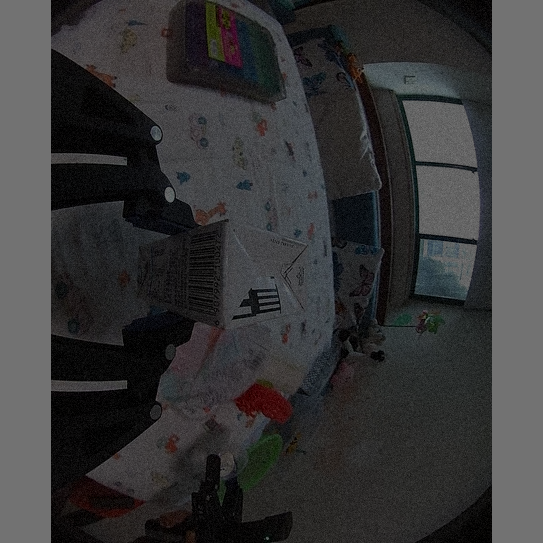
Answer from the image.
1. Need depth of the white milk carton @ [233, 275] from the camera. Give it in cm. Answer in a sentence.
The distance from the camera to the white milk carton @ [233, 275] is 8.0 cm.
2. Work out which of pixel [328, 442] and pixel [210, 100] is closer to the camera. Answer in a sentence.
Between pixel [210, 100] and pixel [328, 442], the nearer to the camera turns out to be pixel [210, 100].
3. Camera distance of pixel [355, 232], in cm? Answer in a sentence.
From the viewpoint of this photo, pixel [355, 232] is 112.1 cm away.
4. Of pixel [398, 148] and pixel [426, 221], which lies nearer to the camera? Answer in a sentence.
Of pixel [398, 148] and pixel [426, 221], the camera is closer to pixel [398, 148].
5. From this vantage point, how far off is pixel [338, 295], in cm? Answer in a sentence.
From where the picture was taken, pixel [338, 295] is about 118.1 cm away.
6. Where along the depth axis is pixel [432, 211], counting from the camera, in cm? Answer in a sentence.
The camera is separated from pixel [432, 211] by 139.6 cm.
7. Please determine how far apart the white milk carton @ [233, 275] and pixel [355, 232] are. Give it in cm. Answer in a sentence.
The white milk carton @ [233, 275] and pixel [355, 232] sit about 120.5 cm from each other.
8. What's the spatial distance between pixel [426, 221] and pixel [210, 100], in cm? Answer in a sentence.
Pixel [426, 221] and pixel [210, 100] sit about 207.4 cm from each other.
